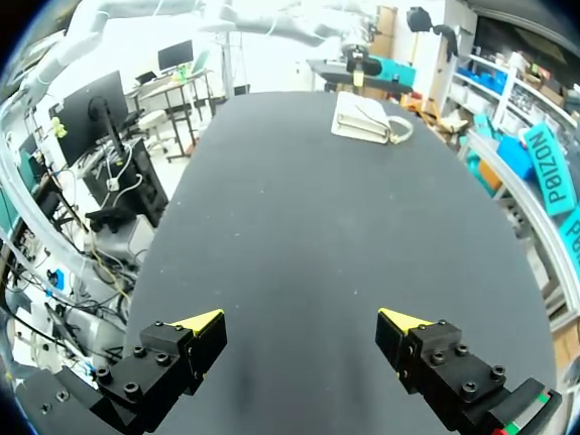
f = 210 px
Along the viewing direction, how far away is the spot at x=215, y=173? It's roughly 36.5 centimeters from the lens.
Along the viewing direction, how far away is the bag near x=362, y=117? It's roughly 43.9 centimeters from the lens.
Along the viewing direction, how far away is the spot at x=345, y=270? It's roughly 23.6 centimeters from the lens.
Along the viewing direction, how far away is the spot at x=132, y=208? It's roughly 107.3 centimeters from the lens.
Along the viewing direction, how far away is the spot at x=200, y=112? It's roughly 230.9 centimeters from the lens.
